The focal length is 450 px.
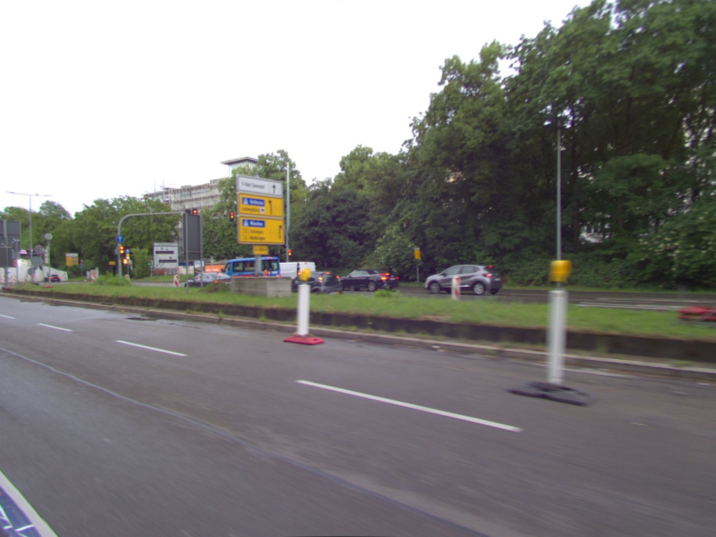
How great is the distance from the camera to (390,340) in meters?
9.57

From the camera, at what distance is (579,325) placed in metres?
8.45

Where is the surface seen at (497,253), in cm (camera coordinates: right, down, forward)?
(976, -103, 3168)

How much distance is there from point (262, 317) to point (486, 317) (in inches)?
262

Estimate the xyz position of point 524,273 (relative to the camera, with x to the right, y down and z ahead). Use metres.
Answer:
(10.92, 0.33, 29.81)

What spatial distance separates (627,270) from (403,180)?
1759 centimetres

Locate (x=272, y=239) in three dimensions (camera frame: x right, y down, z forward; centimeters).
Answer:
(-333, -111, 1733)

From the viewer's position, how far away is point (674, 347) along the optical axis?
7.01 meters

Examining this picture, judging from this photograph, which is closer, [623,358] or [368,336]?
[623,358]

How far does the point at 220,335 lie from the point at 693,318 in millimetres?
10214

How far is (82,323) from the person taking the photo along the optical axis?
14881mm

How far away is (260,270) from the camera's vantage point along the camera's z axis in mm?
30227

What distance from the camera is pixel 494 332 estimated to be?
879 centimetres

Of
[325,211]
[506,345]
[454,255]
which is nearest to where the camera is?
[506,345]

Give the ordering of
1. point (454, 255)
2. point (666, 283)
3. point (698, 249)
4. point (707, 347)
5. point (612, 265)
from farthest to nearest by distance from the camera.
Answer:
point (454, 255), point (612, 265), point (666, 283), point (698, 249), point (707, 347)

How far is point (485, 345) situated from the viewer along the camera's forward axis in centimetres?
852

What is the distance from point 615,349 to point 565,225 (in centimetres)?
2253

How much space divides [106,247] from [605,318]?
84.6 meters

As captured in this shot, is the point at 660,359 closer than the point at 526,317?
Yes

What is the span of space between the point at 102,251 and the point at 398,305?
263 feet

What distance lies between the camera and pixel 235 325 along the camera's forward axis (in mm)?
13033

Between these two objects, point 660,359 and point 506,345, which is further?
point 506,345

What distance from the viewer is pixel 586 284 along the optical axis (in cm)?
2662
